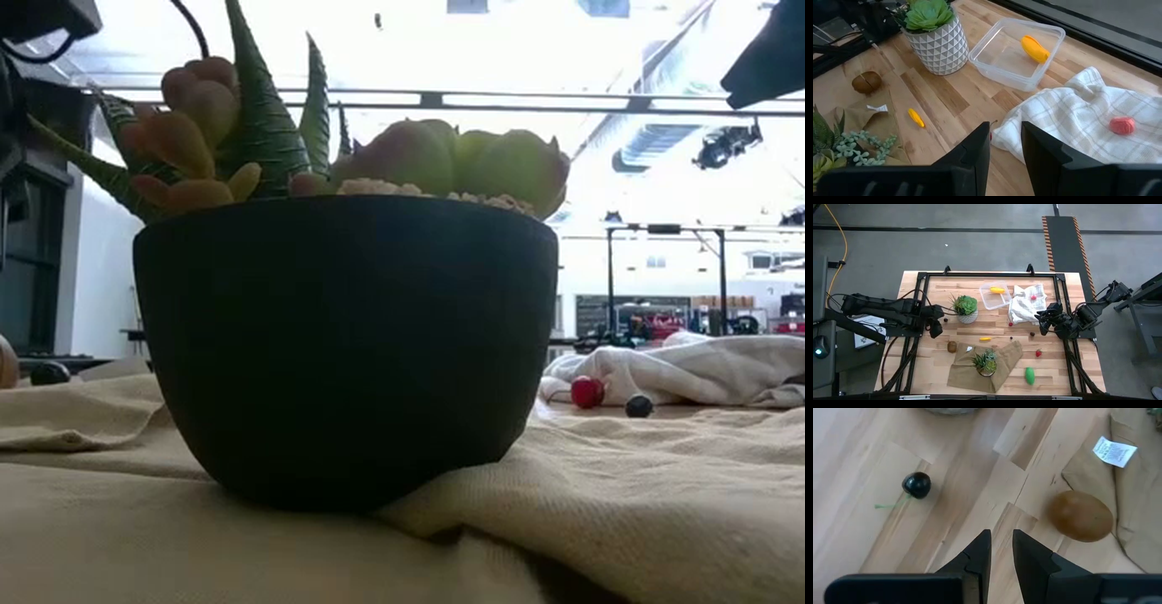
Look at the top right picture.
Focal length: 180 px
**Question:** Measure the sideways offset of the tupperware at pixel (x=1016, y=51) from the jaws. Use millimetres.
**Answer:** 55 millimetres to the right

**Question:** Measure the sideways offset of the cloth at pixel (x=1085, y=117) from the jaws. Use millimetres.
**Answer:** 152 millimetres to the right

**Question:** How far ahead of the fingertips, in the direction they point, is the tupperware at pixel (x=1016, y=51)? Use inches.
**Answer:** 15.0 inches

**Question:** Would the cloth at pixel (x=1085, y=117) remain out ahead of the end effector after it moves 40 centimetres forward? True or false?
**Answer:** false

